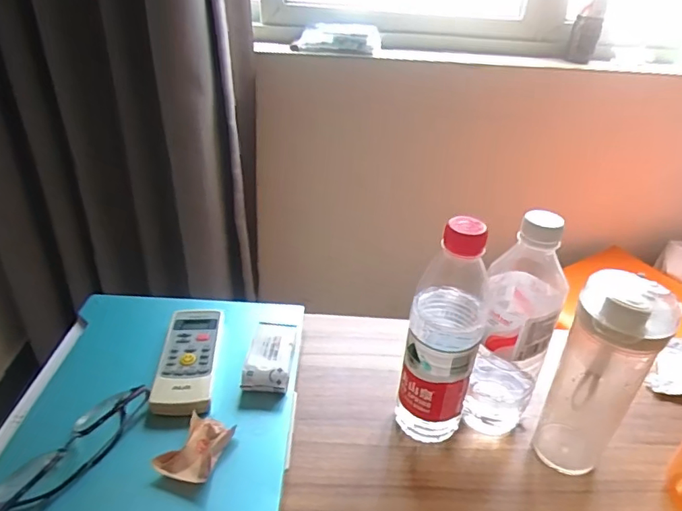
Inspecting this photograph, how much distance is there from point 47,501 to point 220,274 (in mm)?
912

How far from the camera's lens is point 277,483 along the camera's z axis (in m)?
0.413

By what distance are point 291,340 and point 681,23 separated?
133.4 centimetres

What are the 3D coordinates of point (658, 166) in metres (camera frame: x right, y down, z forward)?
(0.912, -0.255, 1.420)

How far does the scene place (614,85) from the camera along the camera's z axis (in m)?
1.353

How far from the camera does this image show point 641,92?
4.441 feet

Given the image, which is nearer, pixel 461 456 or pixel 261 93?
pixel 461 456

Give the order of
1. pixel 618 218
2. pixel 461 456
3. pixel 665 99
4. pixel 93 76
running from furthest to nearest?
1. pixel 618 218
2. pixel 665 99
3. pixel 93 76
4. pixel 461 456

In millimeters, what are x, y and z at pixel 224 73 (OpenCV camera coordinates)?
(-245, -382, 1070)

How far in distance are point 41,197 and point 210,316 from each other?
90.7cm

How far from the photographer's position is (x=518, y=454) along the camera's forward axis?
47.4 centimetres

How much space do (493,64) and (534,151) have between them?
10.91 inches

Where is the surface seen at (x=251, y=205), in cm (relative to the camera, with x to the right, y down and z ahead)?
(-22.7, -12.7, 127.9)

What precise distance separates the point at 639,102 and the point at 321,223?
937mm

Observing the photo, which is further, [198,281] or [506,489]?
[198,281]

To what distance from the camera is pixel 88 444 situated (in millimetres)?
420

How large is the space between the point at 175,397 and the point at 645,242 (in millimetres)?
1491

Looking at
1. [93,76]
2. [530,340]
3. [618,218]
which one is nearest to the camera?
[530,340]

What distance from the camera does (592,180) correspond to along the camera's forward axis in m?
1.462

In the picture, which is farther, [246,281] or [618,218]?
[618,218]

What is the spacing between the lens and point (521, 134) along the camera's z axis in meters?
1.419

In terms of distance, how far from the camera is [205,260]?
49.01 inches

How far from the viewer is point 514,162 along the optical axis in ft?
4.750
